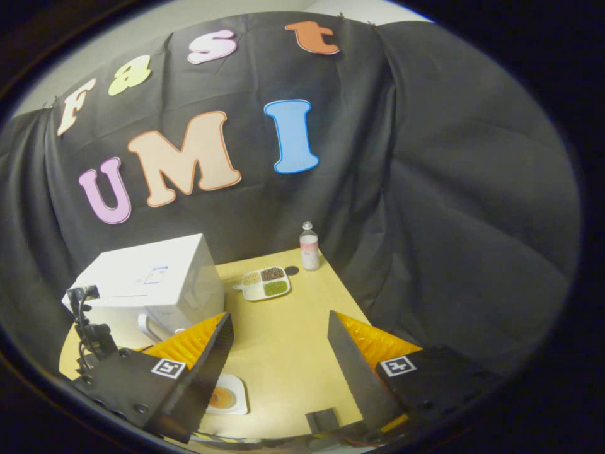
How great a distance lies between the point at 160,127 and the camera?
18.51 inches

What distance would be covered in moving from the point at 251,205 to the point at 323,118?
1.460 feet

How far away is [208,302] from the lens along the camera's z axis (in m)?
0.434

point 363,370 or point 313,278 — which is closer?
point 363,370

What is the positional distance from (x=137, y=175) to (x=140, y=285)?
0.477 m

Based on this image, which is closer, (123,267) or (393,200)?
(123,267)

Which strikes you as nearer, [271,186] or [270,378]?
[270,378]

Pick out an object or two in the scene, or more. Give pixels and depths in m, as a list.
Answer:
- microwave (154, 280): 0.327 m
- small bottle (309, 246): 0.645 m

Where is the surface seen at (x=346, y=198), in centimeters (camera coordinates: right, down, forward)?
(17.5, -12.6, 77.9)

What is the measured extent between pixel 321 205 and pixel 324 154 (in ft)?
0.699

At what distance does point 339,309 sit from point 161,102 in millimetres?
960

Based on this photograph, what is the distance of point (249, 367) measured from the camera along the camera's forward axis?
1.178 feet

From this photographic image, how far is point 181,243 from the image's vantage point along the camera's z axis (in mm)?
477

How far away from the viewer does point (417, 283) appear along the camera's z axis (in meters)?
0.748

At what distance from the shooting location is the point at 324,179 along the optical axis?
2.352 feet

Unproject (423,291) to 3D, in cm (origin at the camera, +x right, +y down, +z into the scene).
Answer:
(53.1, 30.4, 71.7)

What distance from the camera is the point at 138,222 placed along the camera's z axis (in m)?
0.587

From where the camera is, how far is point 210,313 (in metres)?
0.417
